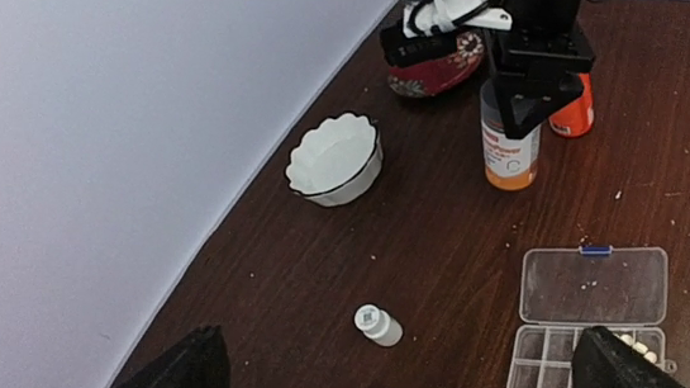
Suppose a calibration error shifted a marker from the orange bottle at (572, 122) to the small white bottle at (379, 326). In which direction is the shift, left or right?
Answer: Left.
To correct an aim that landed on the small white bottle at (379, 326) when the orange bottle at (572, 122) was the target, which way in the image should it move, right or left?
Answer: Right.
